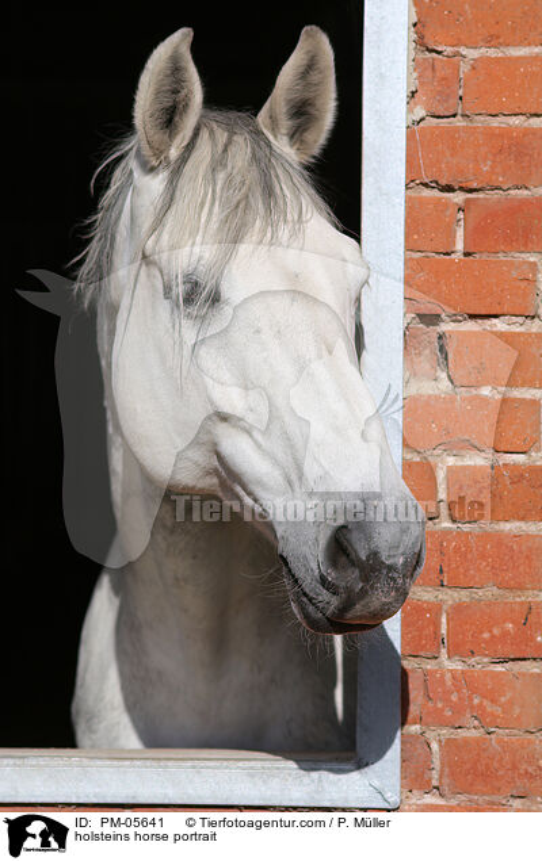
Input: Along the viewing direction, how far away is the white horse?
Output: 1.67 metres
